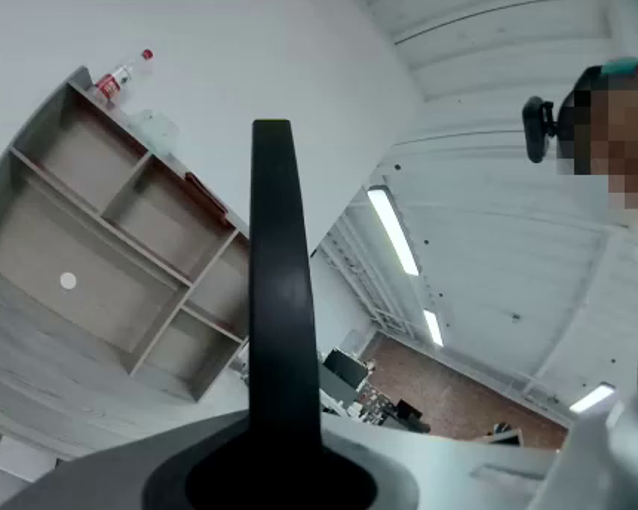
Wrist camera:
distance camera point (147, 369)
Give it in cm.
52.4 cm
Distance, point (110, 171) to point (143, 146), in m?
0.144 m
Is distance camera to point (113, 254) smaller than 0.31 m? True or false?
false
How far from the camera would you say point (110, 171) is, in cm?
45.8 cm
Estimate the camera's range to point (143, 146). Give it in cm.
44.4 cm
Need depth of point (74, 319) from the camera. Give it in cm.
40.9 cm
